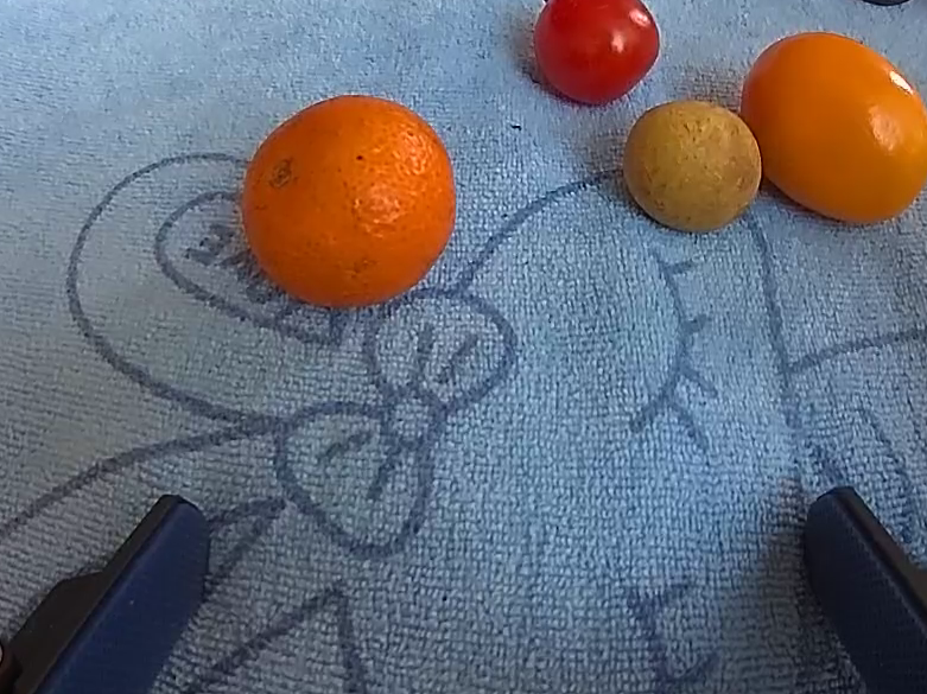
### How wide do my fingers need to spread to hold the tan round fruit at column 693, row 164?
2.7 centimeters.

